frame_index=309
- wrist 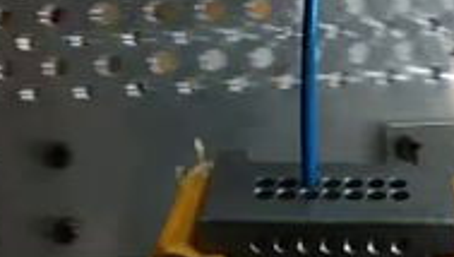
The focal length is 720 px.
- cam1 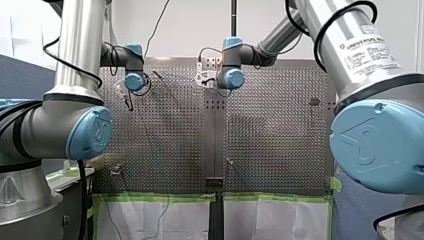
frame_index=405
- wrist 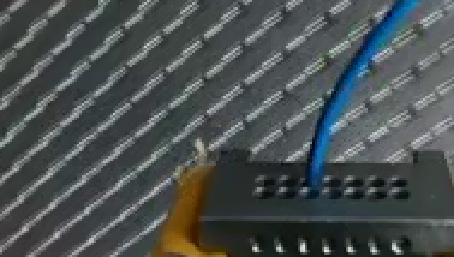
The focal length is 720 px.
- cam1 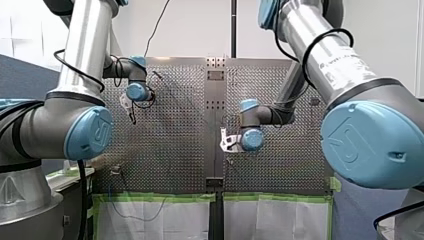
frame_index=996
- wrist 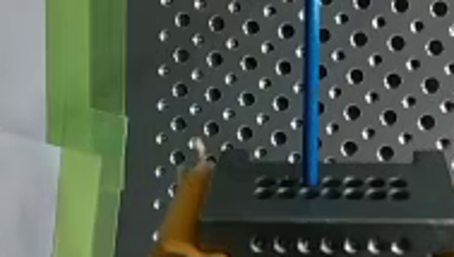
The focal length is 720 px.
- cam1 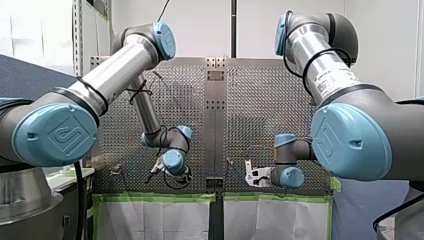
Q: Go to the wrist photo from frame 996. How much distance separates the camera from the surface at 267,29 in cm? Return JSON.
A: {"result_cm": 39.0}
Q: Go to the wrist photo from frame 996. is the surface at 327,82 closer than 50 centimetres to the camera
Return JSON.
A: {"result": true}
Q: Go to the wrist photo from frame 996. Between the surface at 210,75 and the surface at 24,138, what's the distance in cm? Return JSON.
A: {"result_cm": 12.9}
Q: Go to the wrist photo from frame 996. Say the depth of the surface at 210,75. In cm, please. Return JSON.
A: {"result_cm": 40.8}
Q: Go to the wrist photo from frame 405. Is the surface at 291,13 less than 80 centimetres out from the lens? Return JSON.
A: {"result": true}
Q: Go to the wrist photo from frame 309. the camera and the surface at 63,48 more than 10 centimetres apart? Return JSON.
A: {"result": true}
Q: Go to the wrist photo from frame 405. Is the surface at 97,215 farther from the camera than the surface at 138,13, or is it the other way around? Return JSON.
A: {"result": "surface at 97,215"}
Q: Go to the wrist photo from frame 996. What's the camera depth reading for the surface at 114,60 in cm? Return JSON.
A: {"result_cm": 42.7}
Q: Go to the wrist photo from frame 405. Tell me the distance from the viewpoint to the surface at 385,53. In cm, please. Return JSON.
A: {"result_cm": 31.4}
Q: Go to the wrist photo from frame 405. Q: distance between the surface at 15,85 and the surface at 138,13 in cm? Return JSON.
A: {"result_cm": 8.5}
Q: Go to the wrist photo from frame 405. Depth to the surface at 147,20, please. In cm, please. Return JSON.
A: {"result_cm": 34.7}
